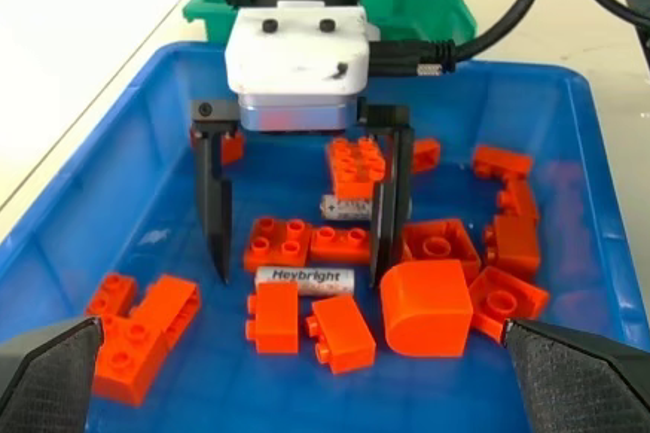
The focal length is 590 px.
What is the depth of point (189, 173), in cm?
33.8
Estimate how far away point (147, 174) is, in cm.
31.8
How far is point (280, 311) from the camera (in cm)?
24.6
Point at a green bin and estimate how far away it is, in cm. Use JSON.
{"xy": [414, 0], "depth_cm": 40.3}
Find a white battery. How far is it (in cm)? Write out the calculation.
Position in the image: (314, 281)
Opposite edges: (256, 280), (354, 282)
Apparent span = √((354 − 256)² + (282 − 280)²) = 98 px
Physical span ≈ 4.3 cm
Distance from the camera = focal length × physical span ÷ apparent span = 590 × 4.3 ÷ 98 = 25.9 cm
